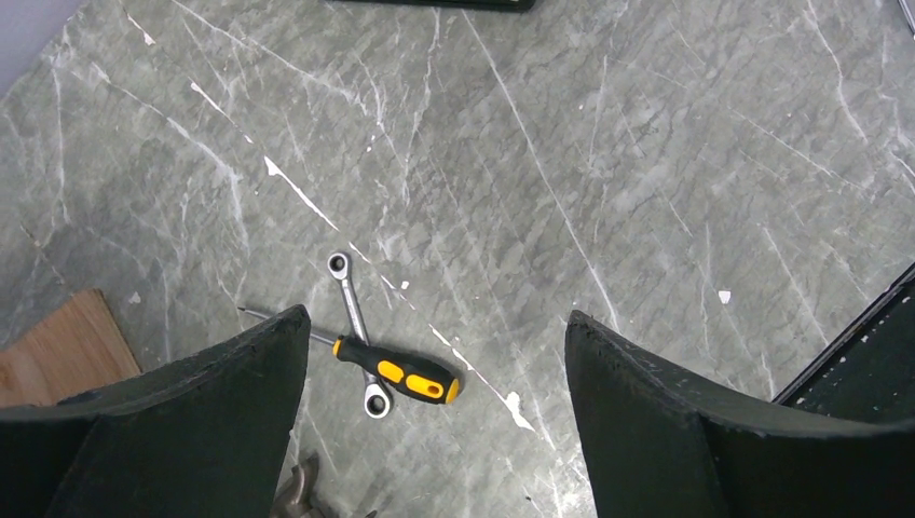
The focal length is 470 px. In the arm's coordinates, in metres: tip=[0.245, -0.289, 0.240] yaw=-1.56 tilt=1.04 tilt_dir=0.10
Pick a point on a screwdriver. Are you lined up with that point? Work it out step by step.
Screwdriver: pixel (414, 375)
Going straight down, the gripper lands at: (492, 325)
Gap right in the picture ≈ -0.056 m
Gap up in the picture ≈ -0.037 m
Picture right, in the arm's axes = (cos(yaw), sin(yaw)) = (cos(-1.56), sin(-1.56)) = (0.011, -1.000)
Picture up, in the arm's axes = (-sin(yaw), cos(yaw)) = (1.000, 0.011)
Move = gap right * picture right + gap up * picture up = -0.056 * (0.011, -1.000) + (-0.037) * (1.000, 0.011) = (-0.038, 0.056) m
Target = tip + move = (0.245, -0.289) + (-0.038, 0.056) = (0.207, -0.233) m
Length of the move = sqrt((-0.038)^2 + 0.056^2) = 0.068 m
Lined up (within 0.02 m)? 0.068 >= 0.02, so no
